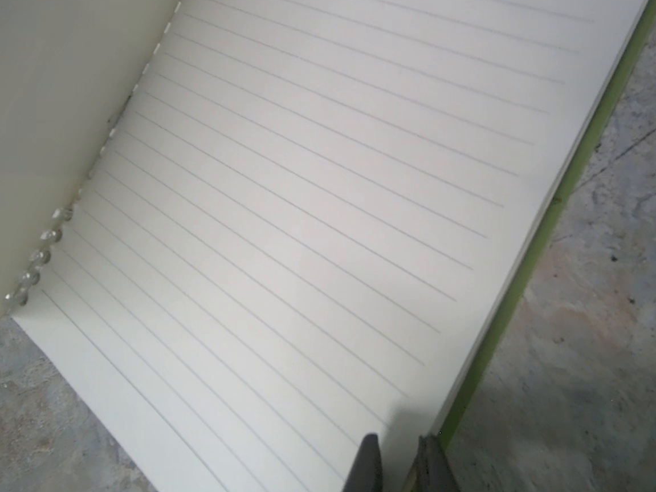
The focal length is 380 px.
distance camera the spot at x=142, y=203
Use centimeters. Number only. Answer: 16.5
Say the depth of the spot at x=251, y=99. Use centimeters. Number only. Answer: 14.6
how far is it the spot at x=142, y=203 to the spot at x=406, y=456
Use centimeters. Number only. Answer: 13.1
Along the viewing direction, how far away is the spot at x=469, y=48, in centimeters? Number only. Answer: 11.0
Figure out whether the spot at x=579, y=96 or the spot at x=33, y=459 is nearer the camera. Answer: spot at x=579, y=96
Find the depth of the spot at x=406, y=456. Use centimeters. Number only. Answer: 10.7
